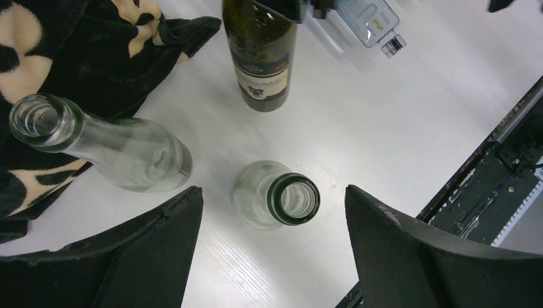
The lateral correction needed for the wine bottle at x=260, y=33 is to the left.
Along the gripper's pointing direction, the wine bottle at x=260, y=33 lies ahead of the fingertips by 15.4 cm.
